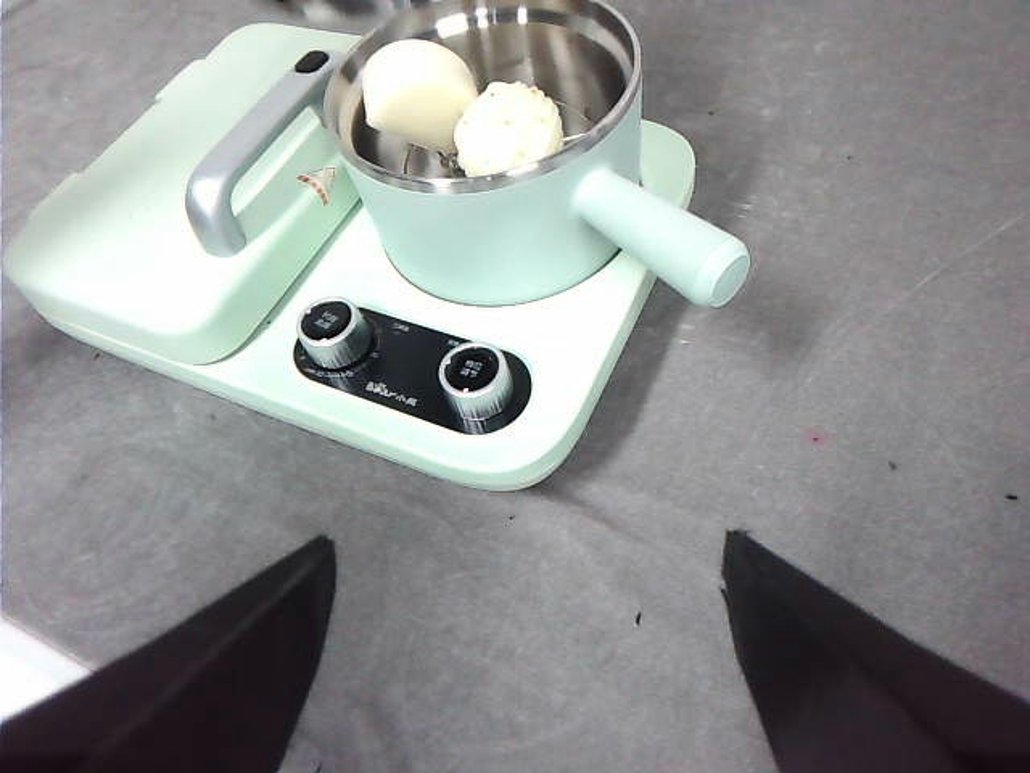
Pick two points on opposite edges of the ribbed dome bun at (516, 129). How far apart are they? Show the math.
Real size: about 5.3 cm
Endpoints: (454, 129), (562, 129)
Apparent size = 562 - 454 = 108 px
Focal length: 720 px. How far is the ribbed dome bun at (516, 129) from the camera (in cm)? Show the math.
Depth = focal length * real size / apparent size = 720 * 5.3 / 108 = 35.3 cm
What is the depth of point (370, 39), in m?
0.376
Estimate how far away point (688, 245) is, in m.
0.302
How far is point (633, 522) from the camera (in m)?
0.365
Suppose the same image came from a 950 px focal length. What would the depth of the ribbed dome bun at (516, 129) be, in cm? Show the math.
Depth = focal length * real size / apparent size = 950 * 5.3 / 108 = 46.6 cm
